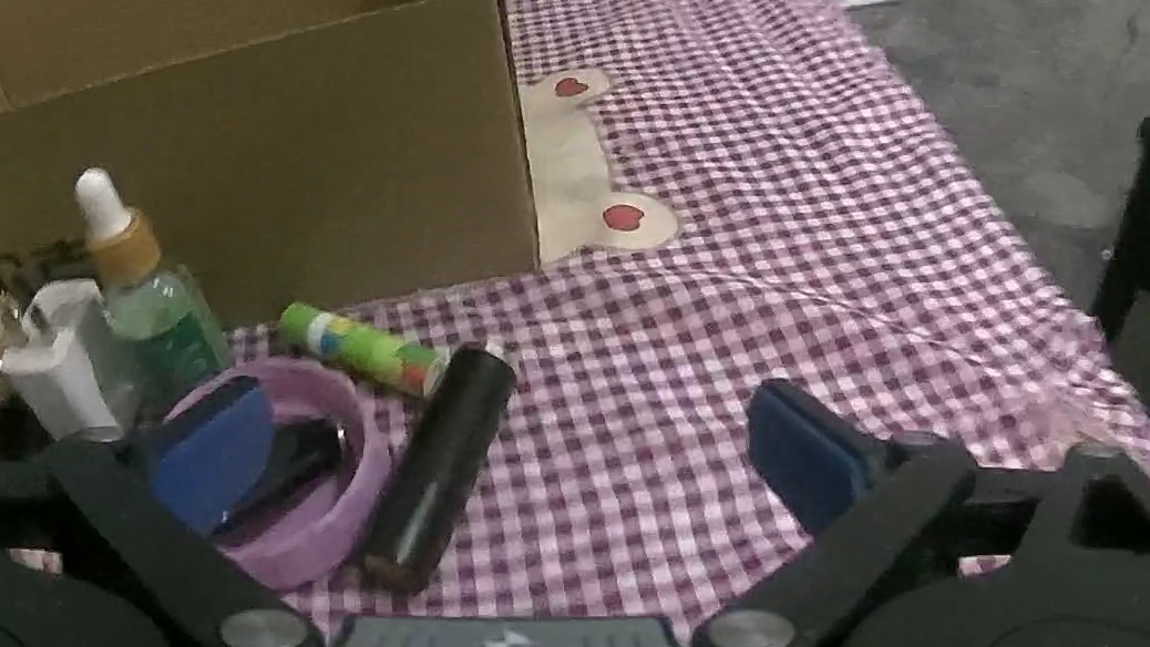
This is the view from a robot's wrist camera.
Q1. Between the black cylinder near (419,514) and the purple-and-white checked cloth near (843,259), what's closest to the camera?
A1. the black cylinder

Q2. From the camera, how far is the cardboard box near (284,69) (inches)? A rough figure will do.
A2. 10 inches

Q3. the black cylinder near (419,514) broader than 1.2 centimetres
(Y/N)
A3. Y

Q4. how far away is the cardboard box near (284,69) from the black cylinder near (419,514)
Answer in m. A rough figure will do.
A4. 0.15 metres

